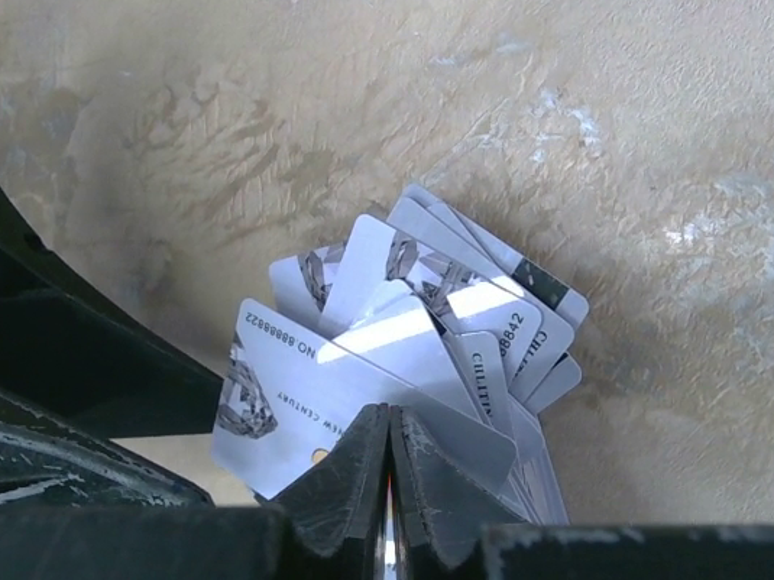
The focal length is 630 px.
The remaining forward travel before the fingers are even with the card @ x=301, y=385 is 0.018 m.
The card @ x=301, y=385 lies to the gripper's left.
